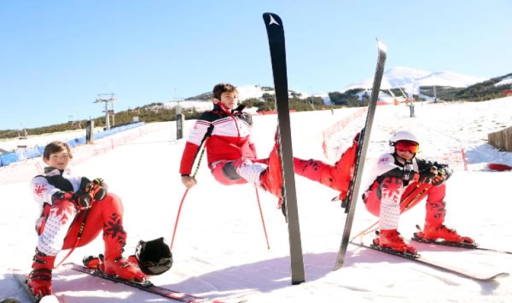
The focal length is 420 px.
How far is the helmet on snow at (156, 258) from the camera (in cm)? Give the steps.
Edges: (134, 255), (172, 255)
Actual size ≈ 29.6 cm
Apparent size = 172 - 134 = 38 px
Distance from the camera = focal length * actual size / apparent size = 420 * 29.6 / 38 = 327.2 cm
